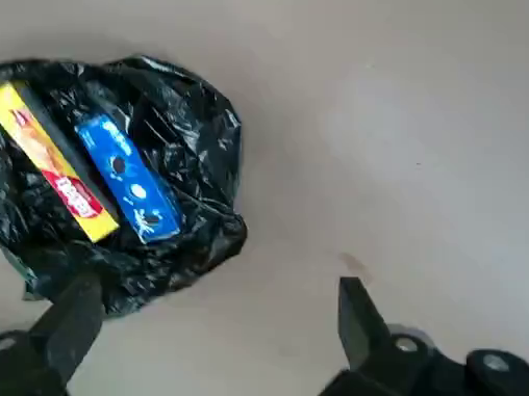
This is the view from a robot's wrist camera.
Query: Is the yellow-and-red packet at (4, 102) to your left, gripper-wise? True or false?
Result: True
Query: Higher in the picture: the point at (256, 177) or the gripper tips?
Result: The point at (256, 177)
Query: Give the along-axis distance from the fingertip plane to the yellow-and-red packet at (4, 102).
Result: About 27 cm
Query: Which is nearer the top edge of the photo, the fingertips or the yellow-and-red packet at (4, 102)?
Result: The yellow-and-red packet at (4, 102)
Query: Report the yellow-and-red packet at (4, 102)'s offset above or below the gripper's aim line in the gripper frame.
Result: Up 7 cm
